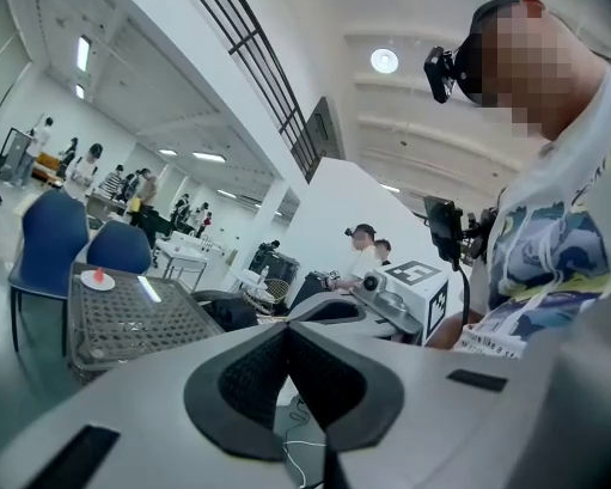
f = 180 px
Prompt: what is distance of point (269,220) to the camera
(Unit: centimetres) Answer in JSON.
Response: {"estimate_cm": 338}

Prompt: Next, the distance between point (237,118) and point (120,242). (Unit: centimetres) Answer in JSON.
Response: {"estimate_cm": 194}

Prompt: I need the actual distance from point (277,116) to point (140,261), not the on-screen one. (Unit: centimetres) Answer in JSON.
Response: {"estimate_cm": 293}

